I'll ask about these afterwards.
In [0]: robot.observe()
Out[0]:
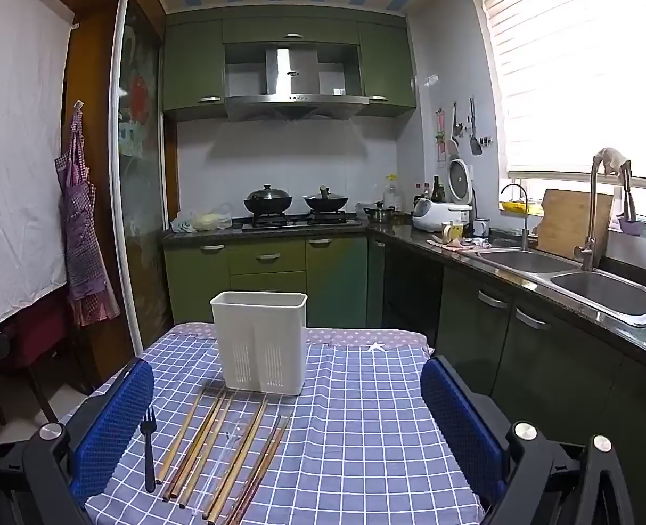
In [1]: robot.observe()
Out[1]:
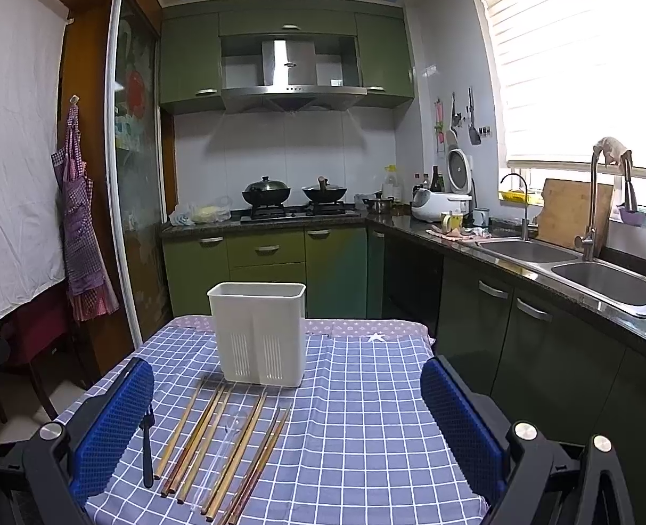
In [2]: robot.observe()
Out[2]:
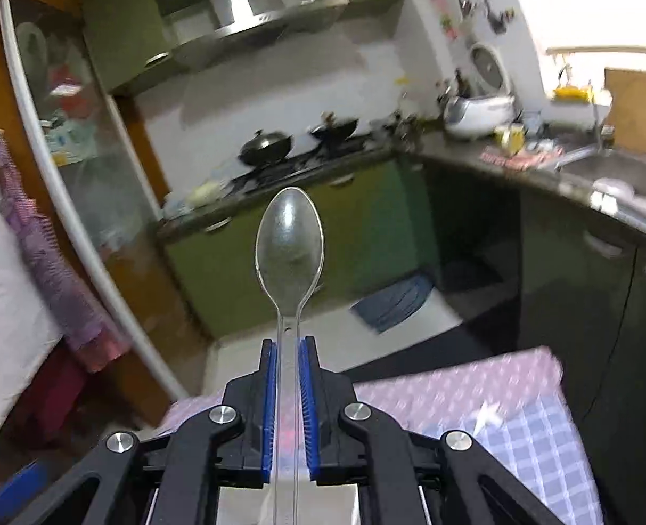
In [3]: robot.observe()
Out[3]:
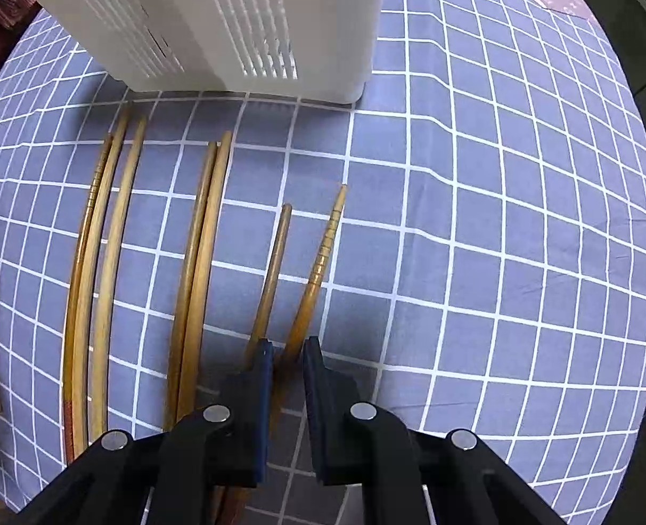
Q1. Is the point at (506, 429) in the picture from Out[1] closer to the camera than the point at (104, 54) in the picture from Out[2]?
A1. yes

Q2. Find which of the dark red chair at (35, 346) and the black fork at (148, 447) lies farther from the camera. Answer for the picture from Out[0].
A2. the dark red chair

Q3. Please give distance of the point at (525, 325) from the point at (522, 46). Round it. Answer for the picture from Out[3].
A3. 0.2m

